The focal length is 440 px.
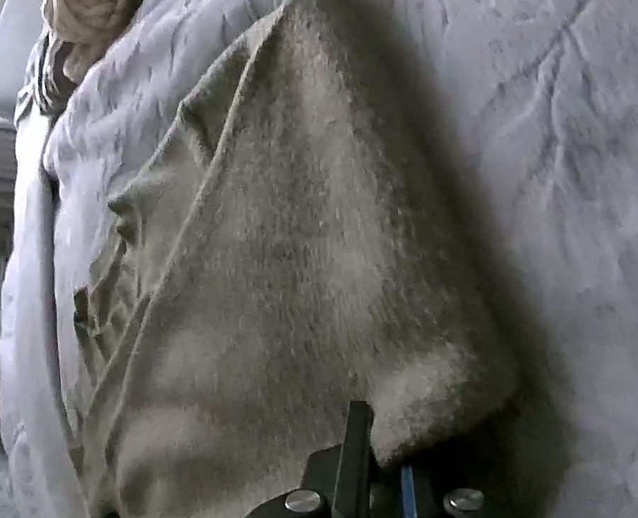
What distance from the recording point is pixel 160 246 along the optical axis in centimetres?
23.5

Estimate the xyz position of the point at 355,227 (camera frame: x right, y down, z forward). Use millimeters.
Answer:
(9, -8, 104)

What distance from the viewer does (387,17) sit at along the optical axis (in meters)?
0.12

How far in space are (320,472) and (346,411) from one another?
0.082ft

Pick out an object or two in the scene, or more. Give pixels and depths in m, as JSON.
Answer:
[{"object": "sweater", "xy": [285, 262], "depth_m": 0.131}]

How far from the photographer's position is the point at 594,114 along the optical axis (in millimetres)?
72

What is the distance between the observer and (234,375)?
151 millimetres

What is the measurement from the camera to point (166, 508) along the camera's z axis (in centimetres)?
20.3

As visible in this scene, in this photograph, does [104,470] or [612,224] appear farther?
[104,470]

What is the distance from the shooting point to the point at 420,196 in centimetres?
9.6

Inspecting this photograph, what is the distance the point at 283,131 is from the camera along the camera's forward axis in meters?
0.13

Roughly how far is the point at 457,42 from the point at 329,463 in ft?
0.36

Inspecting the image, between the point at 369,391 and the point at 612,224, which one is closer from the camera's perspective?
the point at 612,224

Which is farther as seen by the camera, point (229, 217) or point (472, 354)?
point (229, 217)

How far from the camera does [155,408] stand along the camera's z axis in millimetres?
207

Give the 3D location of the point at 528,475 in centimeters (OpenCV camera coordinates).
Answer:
(4.5, 4.7, 7.9)

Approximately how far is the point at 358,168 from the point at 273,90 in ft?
0.17

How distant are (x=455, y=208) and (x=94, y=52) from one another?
0.52 m
